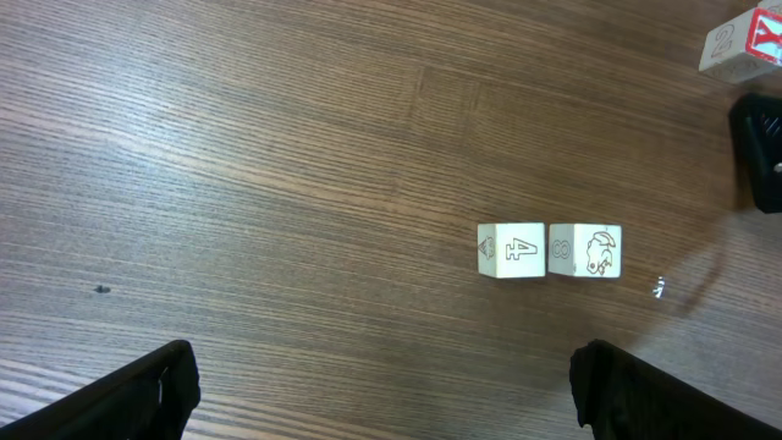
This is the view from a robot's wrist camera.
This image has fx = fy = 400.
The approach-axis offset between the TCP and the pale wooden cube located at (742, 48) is 19 centimetres.
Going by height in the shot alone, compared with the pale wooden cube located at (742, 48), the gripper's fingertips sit lower.
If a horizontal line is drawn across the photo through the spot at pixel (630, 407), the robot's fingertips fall above it.
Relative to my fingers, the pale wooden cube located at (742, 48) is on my right.
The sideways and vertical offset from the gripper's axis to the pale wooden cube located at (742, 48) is 22 centimetres to the right and 6 centimetres up.
